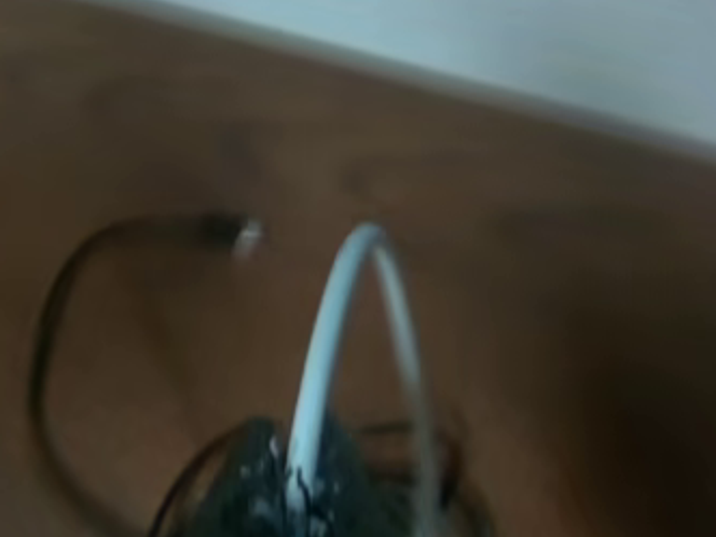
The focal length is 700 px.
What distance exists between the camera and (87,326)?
41.3cm

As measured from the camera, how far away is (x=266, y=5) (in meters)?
0.510

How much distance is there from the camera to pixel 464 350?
1.366 feet

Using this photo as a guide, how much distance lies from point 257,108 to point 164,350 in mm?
194

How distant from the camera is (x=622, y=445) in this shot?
39.4 centimetres

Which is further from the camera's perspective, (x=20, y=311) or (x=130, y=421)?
(x=20, y=311)

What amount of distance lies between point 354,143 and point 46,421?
0.267 meters

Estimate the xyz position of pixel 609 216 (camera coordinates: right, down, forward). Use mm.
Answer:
(158, -34, 465)

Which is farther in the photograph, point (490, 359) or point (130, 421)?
point (490, 359)

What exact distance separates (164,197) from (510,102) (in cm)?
25.3

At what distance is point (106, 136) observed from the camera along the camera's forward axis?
0.483m

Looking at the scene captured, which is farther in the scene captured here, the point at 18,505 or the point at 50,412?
the point at 50,412

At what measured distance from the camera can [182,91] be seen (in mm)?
506

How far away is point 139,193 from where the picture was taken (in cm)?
46.1

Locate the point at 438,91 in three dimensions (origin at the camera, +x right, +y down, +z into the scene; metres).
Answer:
(0.057, -0.129, 0.513)

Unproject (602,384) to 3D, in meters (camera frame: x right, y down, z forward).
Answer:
(0.134, 0.064, 0.410)

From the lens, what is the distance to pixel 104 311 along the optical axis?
0.419 metres

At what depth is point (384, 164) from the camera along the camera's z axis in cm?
47.9

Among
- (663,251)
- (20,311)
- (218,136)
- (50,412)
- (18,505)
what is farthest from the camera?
(218,136)

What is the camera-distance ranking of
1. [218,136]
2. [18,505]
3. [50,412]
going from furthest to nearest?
[218,136] > [50,412] > [18,505]

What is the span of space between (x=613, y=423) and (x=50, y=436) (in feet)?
1.015

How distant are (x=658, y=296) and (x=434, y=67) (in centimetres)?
21.6

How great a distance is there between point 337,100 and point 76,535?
329 mm
